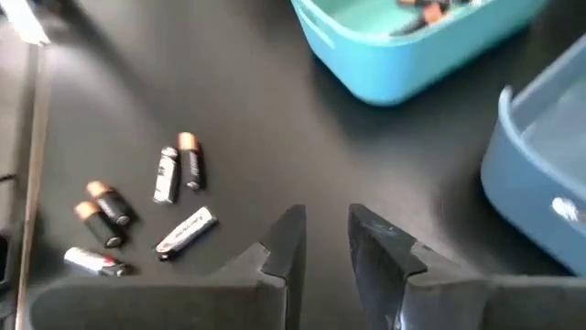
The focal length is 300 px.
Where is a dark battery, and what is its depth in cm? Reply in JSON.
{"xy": [202, 219], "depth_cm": 22.1}
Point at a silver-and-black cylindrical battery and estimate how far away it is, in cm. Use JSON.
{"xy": [98, 264], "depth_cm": 22.2}
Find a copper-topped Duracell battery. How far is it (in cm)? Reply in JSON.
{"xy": [104, 230], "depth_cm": 23.5}
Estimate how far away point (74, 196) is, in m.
0.270
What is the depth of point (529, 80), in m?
0.228
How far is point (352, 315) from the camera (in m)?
0.185
